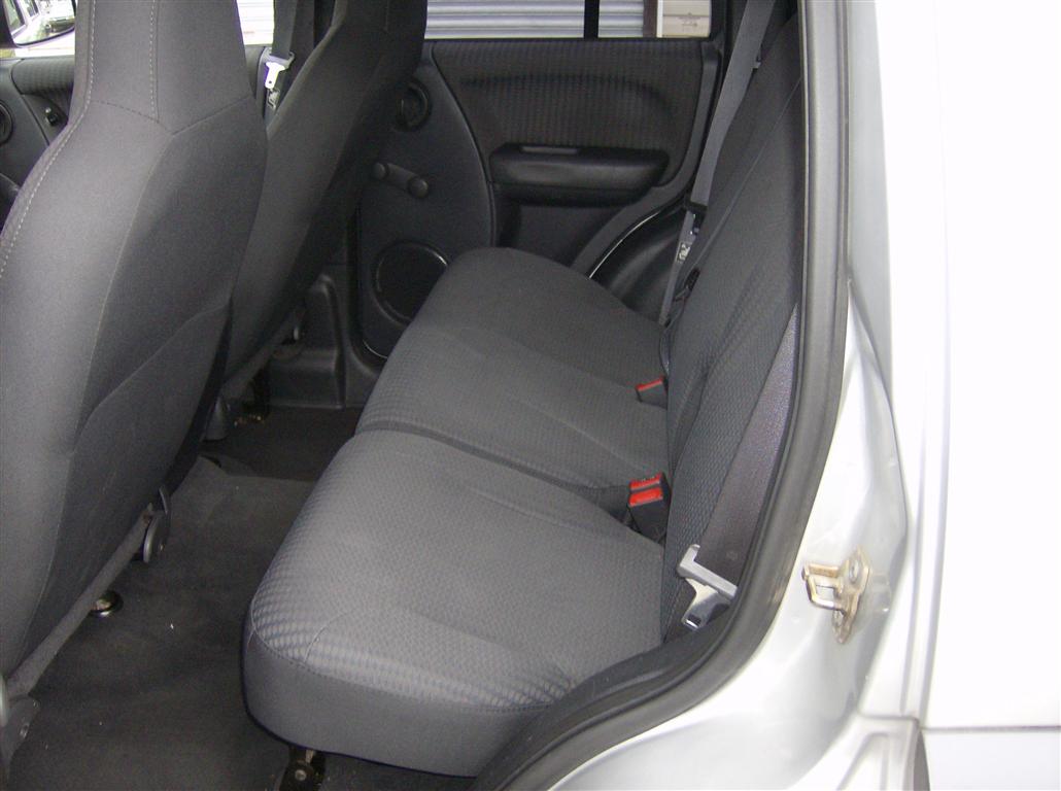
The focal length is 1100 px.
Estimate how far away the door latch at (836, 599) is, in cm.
85.0
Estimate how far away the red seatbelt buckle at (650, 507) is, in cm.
147.0
